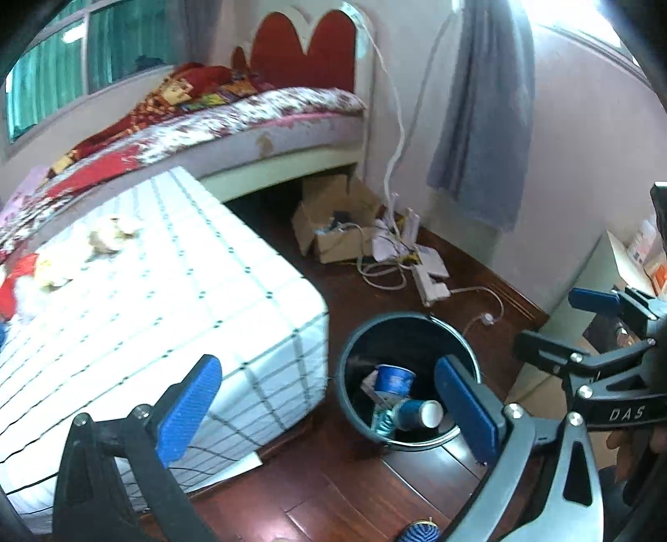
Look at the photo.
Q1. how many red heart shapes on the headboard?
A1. There is one red heart-shaped panel visible, with its two rounded lobes showing at the top.

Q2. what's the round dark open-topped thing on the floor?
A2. It's a bin with a few items in it.

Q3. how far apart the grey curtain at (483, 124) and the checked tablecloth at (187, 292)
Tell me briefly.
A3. Around 673mm, point to point.

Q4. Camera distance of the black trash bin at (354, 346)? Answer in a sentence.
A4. The black trash bin at (354, 346) sits about 401mm away.

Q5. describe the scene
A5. A bedroom with a dark reddish-brown floor, a bed with a red and cream headboard, and a surface covered in white checked cloth in front of it. An open cardboard box and a tangle of white cables sit by the wall under a grey curtain. Black gripper arms with blue pads reach in from the sides, around a dark bin holding some cans or containers.

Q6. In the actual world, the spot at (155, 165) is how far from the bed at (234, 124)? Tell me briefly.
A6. Roughly 240mm.

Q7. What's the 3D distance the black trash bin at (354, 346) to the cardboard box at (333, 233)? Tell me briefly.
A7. About 505mm.

